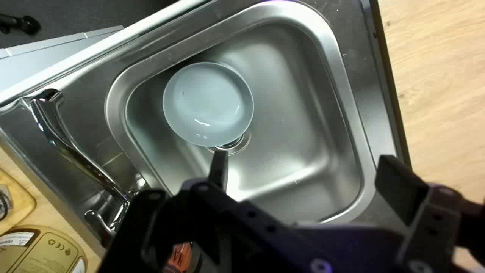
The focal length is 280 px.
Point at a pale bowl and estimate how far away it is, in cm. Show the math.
Position in the image: (208, 104)
Edges: (162, 104), (253, 104)
Apparent span = 253 − 162 = 91 px
Real span ≈ 18.0 cm
Distance = focal length × real span / apparent span = 280 × 18.0 / 91 = 55.4 cm
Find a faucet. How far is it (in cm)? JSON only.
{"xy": [76, 148], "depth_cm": 36.6}
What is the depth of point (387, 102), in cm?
46.2
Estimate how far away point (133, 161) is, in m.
0.484
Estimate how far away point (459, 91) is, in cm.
45.7
